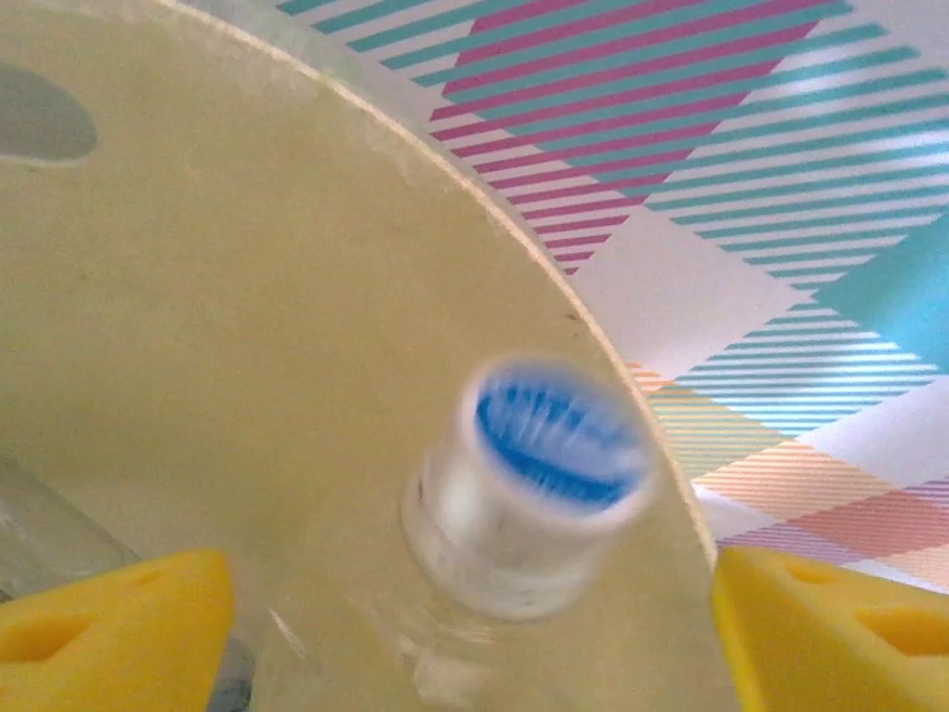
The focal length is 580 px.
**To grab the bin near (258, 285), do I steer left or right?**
Left.

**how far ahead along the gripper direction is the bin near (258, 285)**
8.9cm.

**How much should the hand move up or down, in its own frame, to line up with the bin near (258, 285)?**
1.9cm up.

